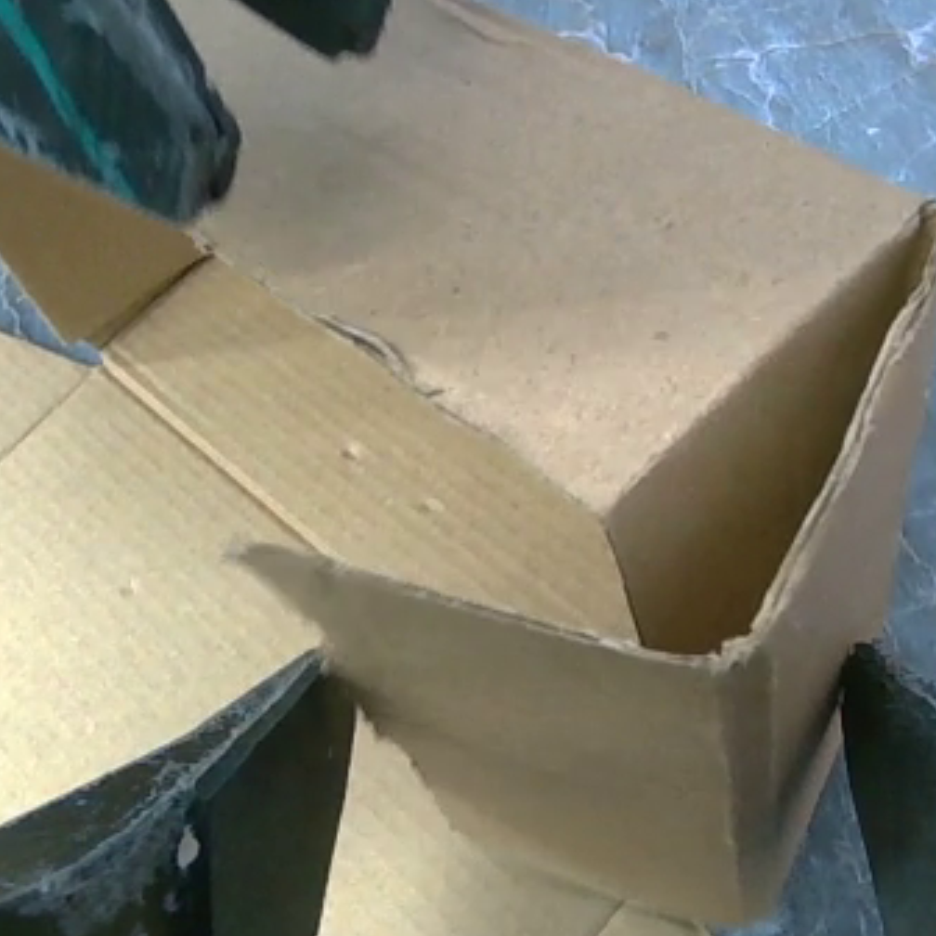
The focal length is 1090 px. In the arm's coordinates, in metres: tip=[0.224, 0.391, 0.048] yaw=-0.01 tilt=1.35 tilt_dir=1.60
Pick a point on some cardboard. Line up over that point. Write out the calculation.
Cardboard: pixel (519, 402)
Where the gripper would land: (594, 678)
Error right in the picture ~ 0.004 m
Error up in the picture ~ 0.007 m
Picture right, in the arm's axes = (cos(yaw), sin(yaw)) = (cos(-0.01), sin(-0.01)) = (1.000, -0.010)
Picture up, in the arm's axes = (-sin(yaw), cos(yaw)) = (0.010, 1.000)
Move = error right * picture right + error up * picture up = 0.004 * (1.000, -0.010) + 0.007 * (0.010, 1.000) = (0.004, 0.007) m
Target = tip + move = (0.224, 0.391) + (0.004, 0.007) = (0.228, 0.398) m
Distance to move = sqrt(0.004**2 + 0.007**2) = 0.008 m
Lined up to begin with (within 0.02 m)? 0.008 < 0.02, so yes
